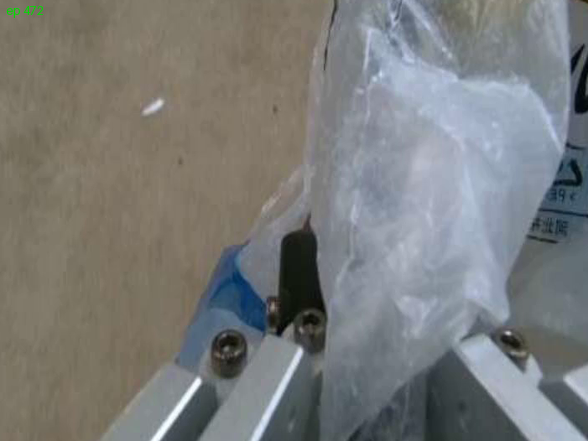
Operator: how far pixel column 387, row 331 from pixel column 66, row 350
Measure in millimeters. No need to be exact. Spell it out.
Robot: Four hundred five millimetres.
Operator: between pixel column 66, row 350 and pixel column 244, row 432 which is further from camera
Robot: Pixel column 66, row 350.
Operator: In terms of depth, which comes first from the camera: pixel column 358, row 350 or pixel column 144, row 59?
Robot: Pixel column 358, row 350.
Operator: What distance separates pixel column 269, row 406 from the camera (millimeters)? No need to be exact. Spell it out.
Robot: Seventy-four millimetres.
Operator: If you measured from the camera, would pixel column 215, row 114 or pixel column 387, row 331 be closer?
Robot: Pixel column 387, row 331.
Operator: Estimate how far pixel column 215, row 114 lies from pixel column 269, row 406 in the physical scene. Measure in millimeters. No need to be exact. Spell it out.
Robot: Four hundred sixty-eight millimetres.
